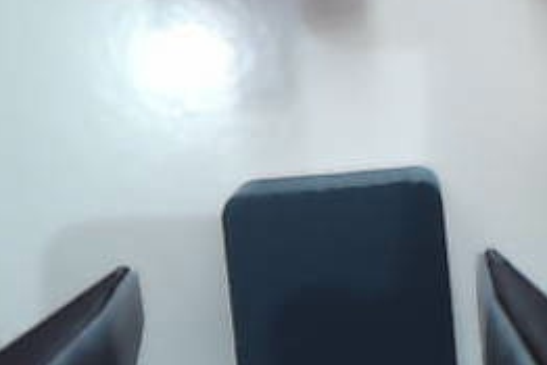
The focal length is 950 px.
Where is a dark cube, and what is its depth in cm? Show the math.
Pixel: (335, 257)
Opposite edges: (230, 296), (448, 278)
Size in pixels = sqrt((448 - 230)**2 + (296 - 278)**2) = 219 px
Actual size ~ 3.4 cm
Distance from the camera = focal length * actual size / size in pixels = 950 * 3.4 / 219 = 14.7 cm
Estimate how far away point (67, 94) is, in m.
0.162
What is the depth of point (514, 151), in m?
0.159
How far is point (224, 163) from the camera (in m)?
0.162
